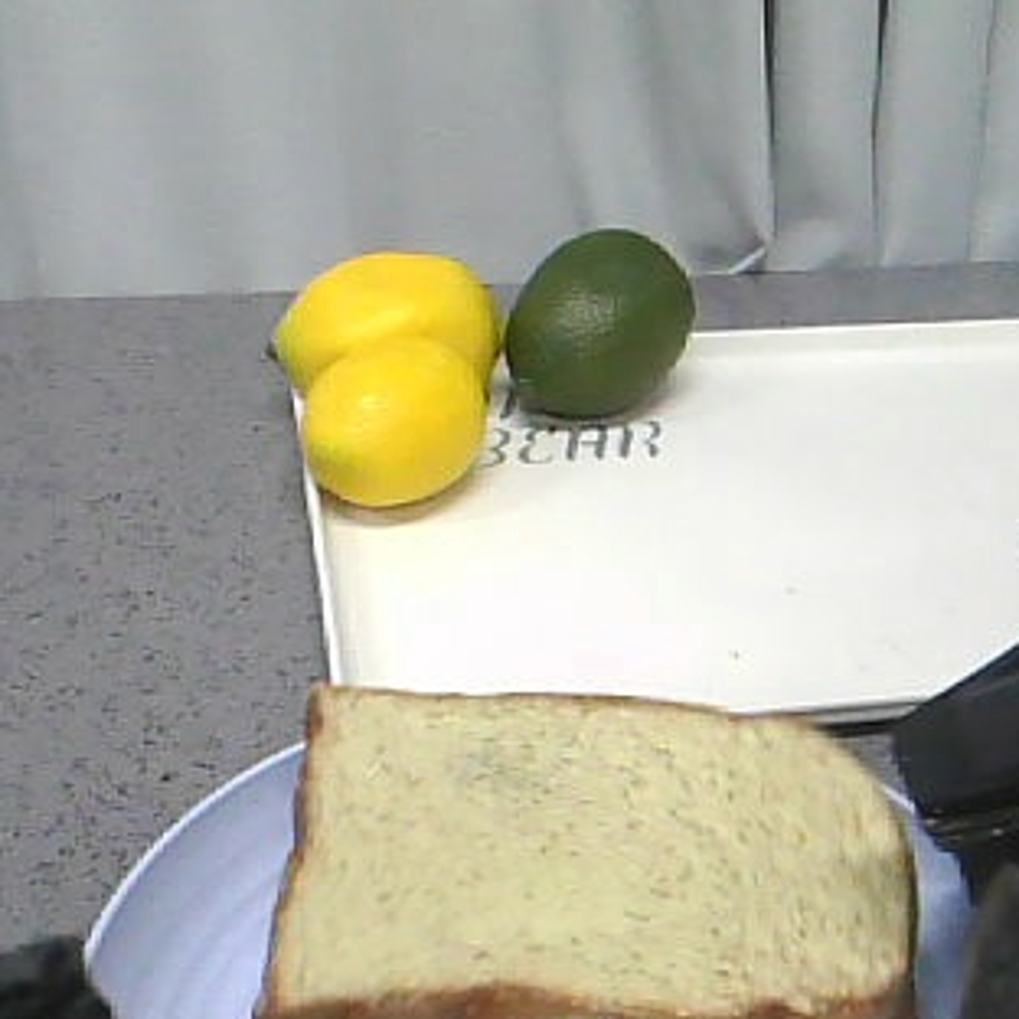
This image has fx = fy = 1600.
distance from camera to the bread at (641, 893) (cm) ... 34.5
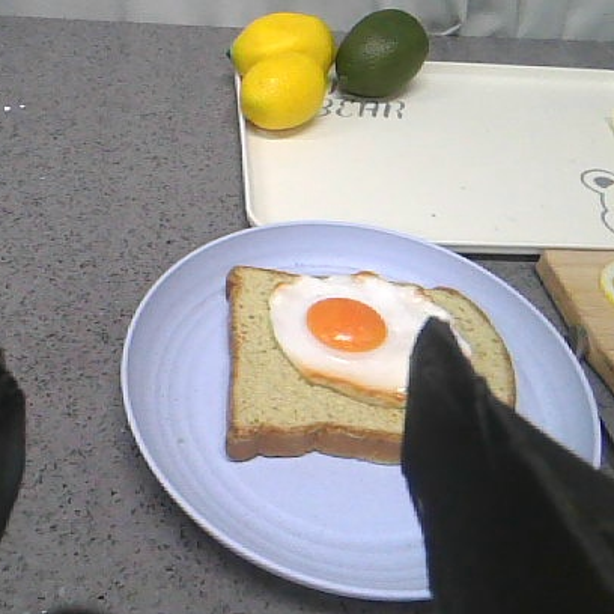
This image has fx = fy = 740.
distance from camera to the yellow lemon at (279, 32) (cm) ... 59.0
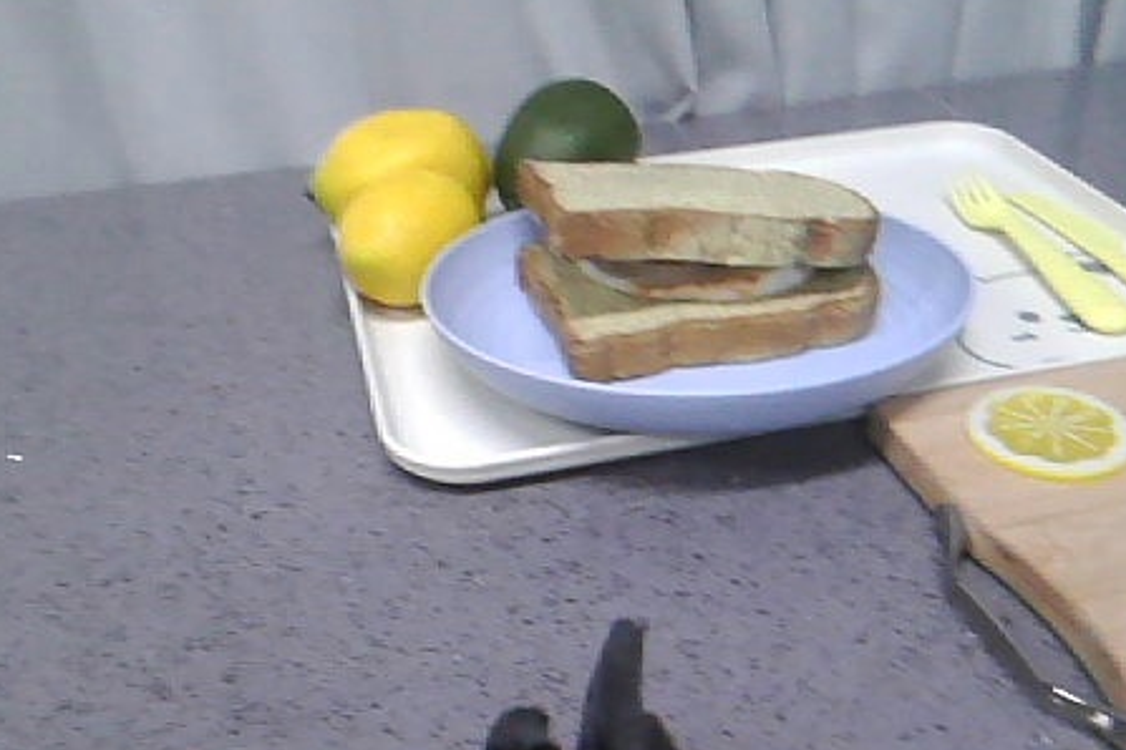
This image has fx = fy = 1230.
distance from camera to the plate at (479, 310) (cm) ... 53.8
